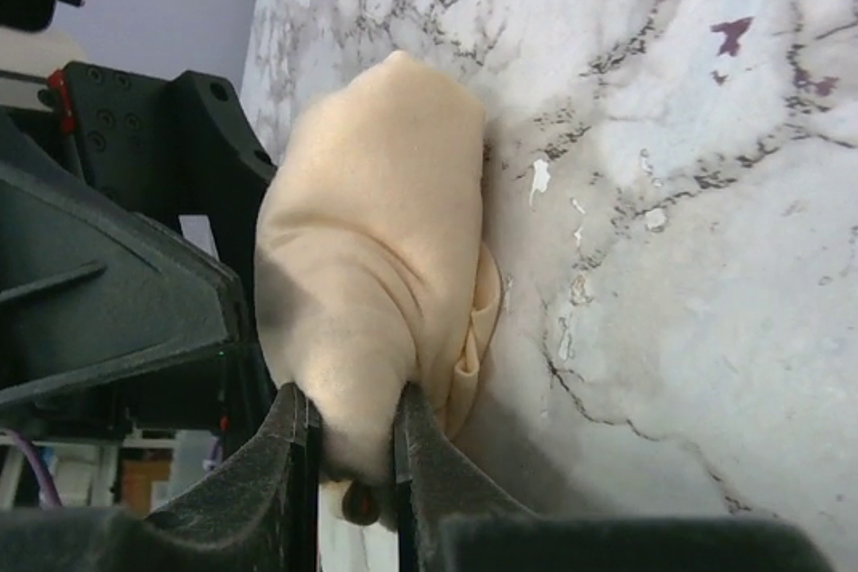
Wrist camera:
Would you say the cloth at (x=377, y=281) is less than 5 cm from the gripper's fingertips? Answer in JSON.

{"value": true}

